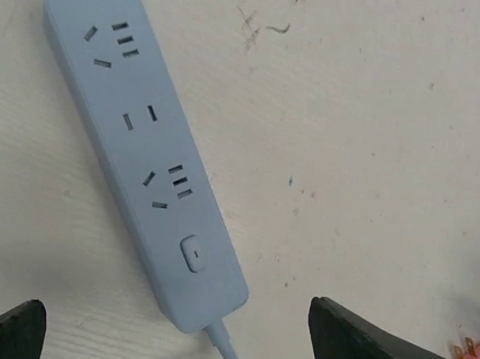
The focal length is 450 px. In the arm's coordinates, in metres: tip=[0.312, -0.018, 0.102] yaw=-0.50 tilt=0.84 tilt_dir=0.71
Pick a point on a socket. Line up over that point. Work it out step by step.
Socket: at (99, 31)
Spot straight below the gripper: (118, 264)
Offset right in the picture ≈ -0.013 m
Offset up in the picture ≈ 0.110 m
Picture right, in the arm's axes = (cos(yaw), sin(yaw)) = (cos(-0.50), sin(-0.50)) = (0.878, -0.479)
Picture up, in the arm's axes = (-sin(yaw), cos(yaw)) = (0.479, 0.878)
Move = offset right × picture right + offset up × picture up = -0.013 × (0.878, -0.479) + 0.110 × (0.479, 0.878) = (0.041, 0.103) m
Target = tip + move = (0.312, -0.018) + (0.041, 0.103) = (0.353, 0.085) m
Distance to move = √(0.041² + 0.103²) = 0.111 m
Lined up before moving (within 0.02 m)? 0.111 ≥ 0.02, so no
